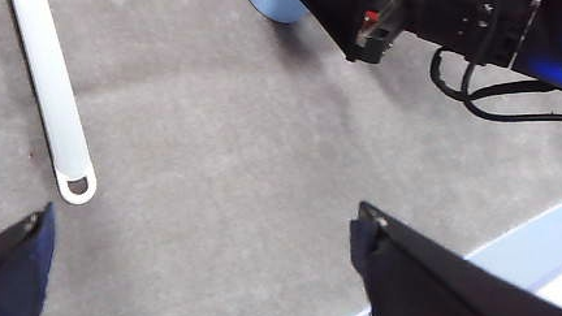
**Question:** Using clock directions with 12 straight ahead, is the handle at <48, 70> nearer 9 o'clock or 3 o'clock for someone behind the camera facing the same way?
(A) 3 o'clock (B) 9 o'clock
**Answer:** B

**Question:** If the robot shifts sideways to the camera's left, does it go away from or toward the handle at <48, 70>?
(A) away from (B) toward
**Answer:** B

